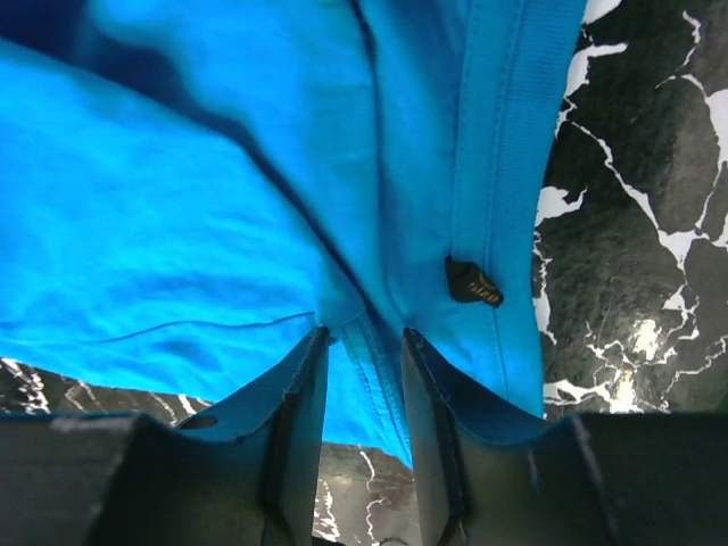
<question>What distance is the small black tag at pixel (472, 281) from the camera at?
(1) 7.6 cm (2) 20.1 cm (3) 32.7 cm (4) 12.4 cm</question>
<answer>4</answer>
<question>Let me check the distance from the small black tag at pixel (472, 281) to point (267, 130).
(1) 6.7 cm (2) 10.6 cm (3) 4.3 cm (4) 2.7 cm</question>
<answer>1</answer>
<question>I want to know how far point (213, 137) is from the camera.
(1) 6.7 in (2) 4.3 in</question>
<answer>2</answer>
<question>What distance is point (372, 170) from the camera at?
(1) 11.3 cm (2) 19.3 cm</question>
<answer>1</answer>
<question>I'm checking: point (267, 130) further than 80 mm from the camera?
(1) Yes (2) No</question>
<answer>1</answer>
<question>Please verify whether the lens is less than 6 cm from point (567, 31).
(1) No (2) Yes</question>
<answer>1</answer>
